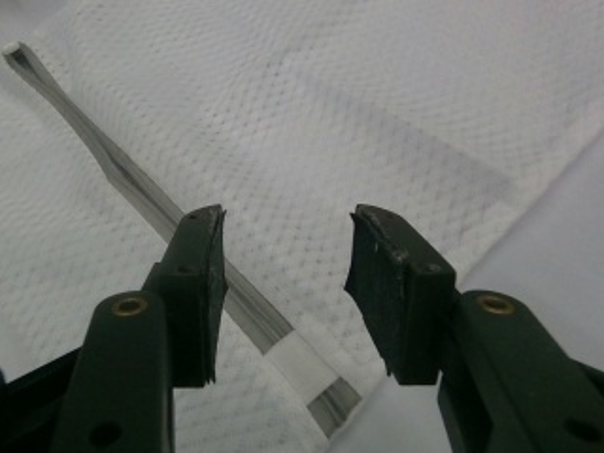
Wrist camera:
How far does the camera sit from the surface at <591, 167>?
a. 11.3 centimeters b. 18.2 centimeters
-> b
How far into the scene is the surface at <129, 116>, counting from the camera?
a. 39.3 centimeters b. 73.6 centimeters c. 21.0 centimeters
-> c
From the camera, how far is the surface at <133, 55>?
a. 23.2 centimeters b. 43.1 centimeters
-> a
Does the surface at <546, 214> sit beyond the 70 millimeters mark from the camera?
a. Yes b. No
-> a
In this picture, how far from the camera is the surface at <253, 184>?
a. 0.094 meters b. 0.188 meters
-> b
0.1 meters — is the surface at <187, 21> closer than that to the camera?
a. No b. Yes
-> a
